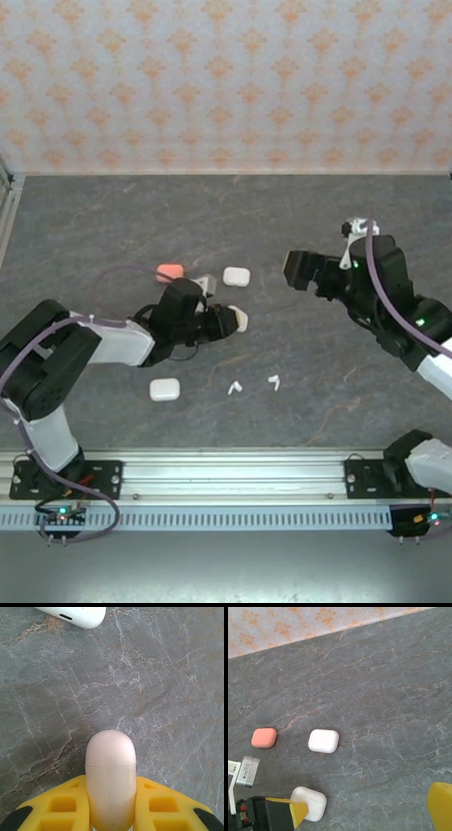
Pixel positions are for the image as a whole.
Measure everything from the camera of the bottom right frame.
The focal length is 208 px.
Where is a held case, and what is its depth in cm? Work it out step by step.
Position in the image: (311, 801)
Edge pixels: (290, 798), (325, 809)
Size in pixels = √((325 - 290)² + (809 - 798)²) = 37 px
Actual size ≈ 5.9 cm
Depth = focal length × actual size / size in pixels = 208 × 5.9 / 37 = 33.2 cm
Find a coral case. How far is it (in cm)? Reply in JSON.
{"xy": [264, 738], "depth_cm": 45.4}
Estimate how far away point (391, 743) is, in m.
0.356
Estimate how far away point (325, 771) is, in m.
0.379
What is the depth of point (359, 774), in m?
0.351
